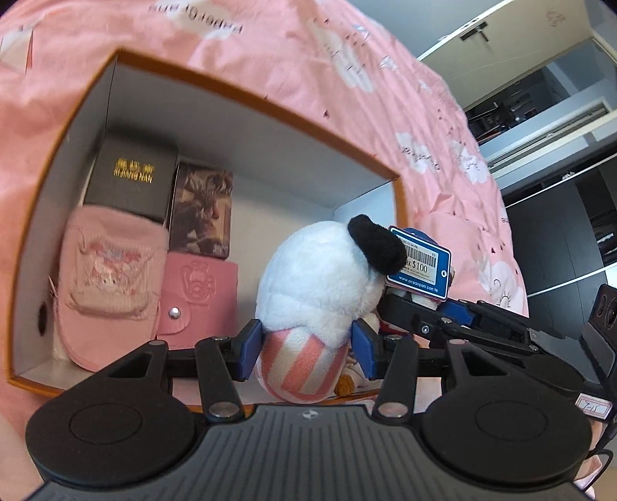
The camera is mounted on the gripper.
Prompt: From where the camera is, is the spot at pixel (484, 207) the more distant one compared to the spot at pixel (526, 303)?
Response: Yep.

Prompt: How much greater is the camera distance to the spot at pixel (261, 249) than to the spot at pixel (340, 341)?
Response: About 16.3 cm.

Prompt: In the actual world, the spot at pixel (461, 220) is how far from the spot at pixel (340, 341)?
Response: About 48.7 cm.

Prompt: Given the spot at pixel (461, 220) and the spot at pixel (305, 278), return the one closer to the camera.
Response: The spot at pixel (305, 278).

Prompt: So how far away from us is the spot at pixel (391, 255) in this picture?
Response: About 13.6 cm.

